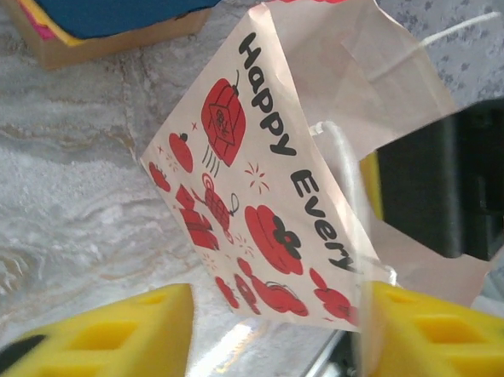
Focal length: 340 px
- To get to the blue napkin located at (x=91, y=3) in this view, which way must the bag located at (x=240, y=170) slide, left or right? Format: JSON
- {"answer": "left"}
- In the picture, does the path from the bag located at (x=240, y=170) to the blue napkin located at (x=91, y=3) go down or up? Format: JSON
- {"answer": "up"}
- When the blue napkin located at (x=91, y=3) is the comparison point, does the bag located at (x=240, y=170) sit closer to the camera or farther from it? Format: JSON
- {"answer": "closer"}
